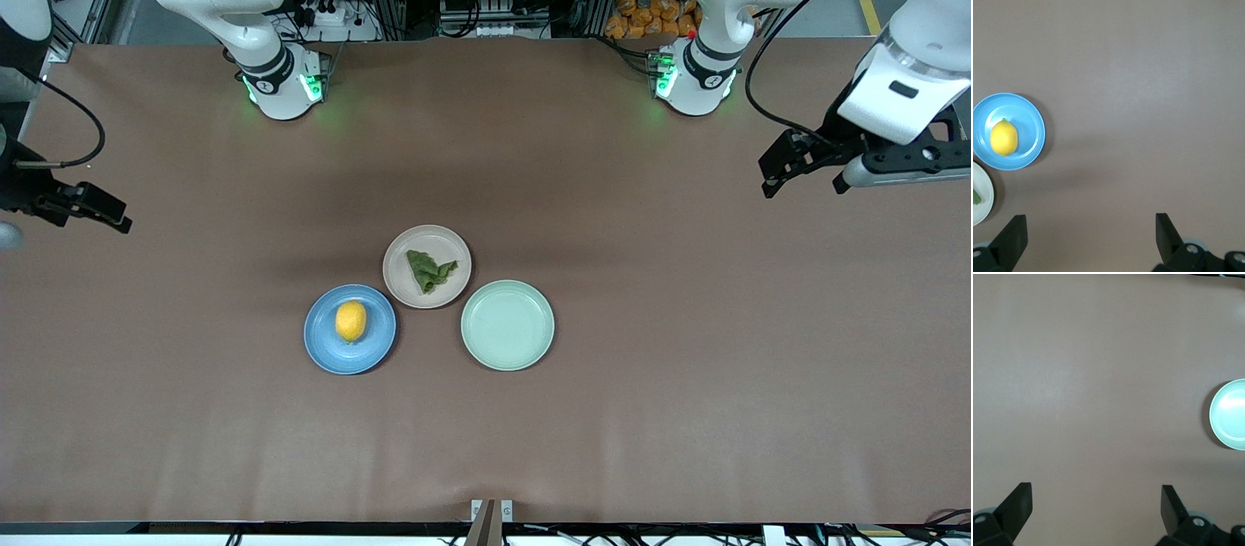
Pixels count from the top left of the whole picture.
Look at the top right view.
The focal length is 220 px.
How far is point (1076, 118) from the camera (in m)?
0.576
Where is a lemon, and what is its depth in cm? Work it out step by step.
Position in the image: (1004, 137)
Edge pixels: (993, 149), (1015, 127)
Size in pixels = sqrt((1015 - 993)^2 + (149 - 127)^2) = 31 px
True size: about 7.3 cm
Depth = focal length * true size / size in pixels = 220 * 7.3 / 31 = 51.8 cm
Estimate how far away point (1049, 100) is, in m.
0.570
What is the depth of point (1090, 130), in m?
0.579
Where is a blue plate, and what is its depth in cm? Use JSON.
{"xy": [1028, 113], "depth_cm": 56.5}
